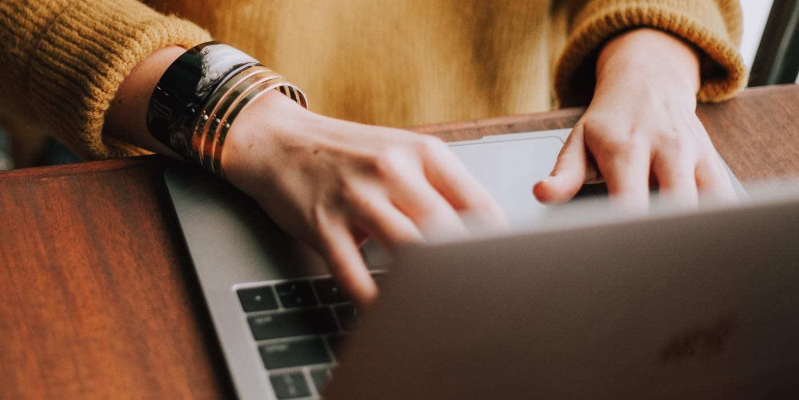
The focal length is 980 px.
[request] Tell me: the keyboard key at (293, 323) or the stacked bracelet at (209, 99), which is nearer the camera?
[reply] keyboard key
[request] Tell me: the gold bracelet at (231, 109) or point (797, 278), which is nearer the camera?
[reply] point (797, 278)
[request] Tell me: point (729, 341) or point (53, 77), which is nearer the camera?
[reply] point (729, 341)
[request] camera to point (257, 204) distance pls
Give it in cm. Leave out the unit.
[reply] 47.9
[request] how far the keyboard key at (293, 323) from the gold bracelet at (231, 109)
Give it in cm. Leave out the unit.
[reply] 12.8
